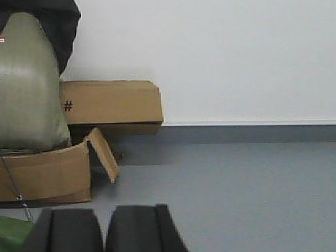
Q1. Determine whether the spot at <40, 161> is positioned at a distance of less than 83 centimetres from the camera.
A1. no

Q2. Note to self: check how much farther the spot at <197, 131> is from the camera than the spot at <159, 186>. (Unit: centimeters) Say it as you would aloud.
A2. forty-three centimetres

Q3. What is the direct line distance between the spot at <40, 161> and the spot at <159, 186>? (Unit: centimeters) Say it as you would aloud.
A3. fifty-seven centimetres

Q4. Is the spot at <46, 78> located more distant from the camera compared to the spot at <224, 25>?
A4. no

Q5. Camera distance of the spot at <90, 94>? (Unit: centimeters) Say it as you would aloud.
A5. two hundred ten centimetres

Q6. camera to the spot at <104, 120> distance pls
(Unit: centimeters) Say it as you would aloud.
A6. two hundred eight centimetres

